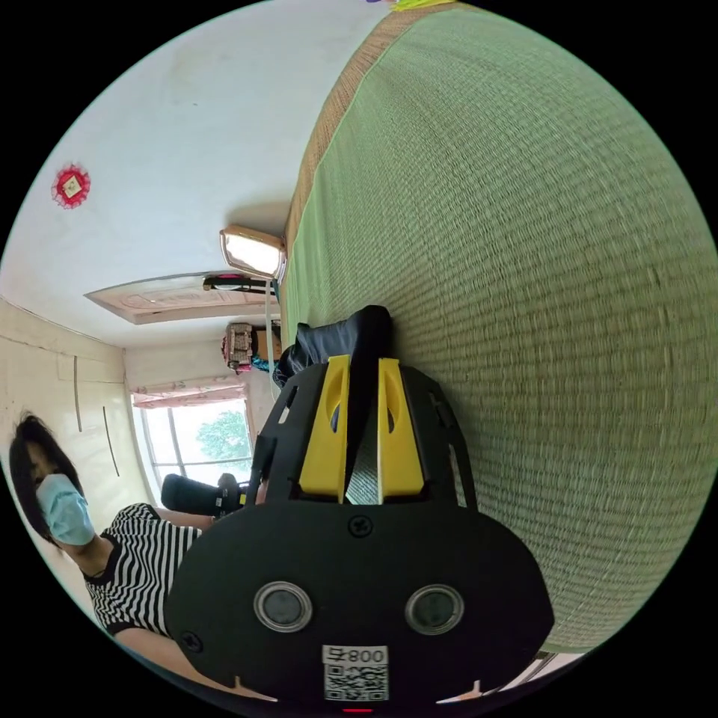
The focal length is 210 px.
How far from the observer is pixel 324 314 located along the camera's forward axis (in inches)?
17.52

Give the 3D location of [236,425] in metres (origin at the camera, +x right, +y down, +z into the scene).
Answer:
(-2.109, 0.991, 3.140)

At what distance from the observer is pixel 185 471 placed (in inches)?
103.67

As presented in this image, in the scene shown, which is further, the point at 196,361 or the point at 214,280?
the point at 196,361

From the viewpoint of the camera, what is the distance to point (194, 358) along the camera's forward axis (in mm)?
2721

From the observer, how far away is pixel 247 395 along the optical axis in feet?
10.151

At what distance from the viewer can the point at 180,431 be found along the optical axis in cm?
267.1

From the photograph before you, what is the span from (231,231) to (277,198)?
0.987ft

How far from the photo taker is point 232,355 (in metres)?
2.396

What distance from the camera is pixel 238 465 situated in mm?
3131

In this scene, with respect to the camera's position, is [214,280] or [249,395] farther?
[249,395]

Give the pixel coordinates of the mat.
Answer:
[523, 299]

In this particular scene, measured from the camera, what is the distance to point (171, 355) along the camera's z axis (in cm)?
253.6

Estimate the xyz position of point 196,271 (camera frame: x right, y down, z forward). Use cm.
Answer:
(-117.5, -69.0, 113.4)

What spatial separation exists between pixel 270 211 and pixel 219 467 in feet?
12.764

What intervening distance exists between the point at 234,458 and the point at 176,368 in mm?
1816

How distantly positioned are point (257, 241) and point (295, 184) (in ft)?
1.173
